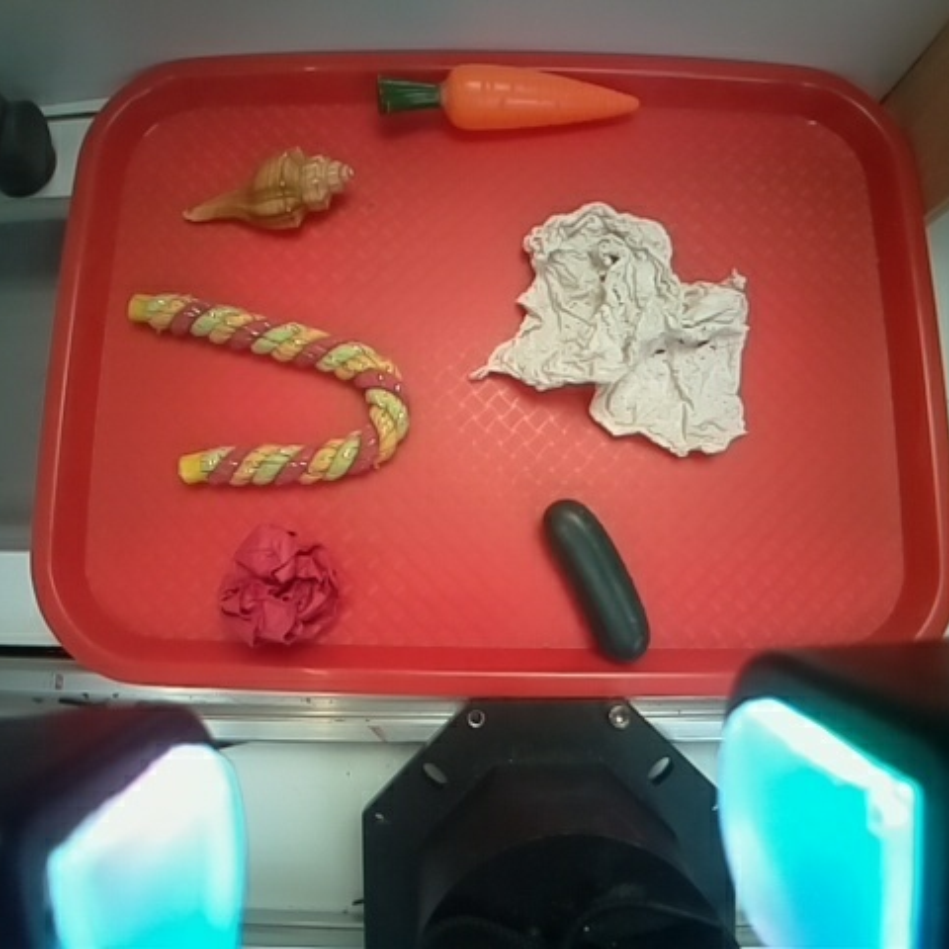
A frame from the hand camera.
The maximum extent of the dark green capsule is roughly 7.3 cm.
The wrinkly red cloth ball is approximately 4.7 cm in width.
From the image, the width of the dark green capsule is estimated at 2.4 cm.
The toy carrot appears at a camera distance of 29.8 cm.
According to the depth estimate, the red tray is 30.5 cm from the camera.
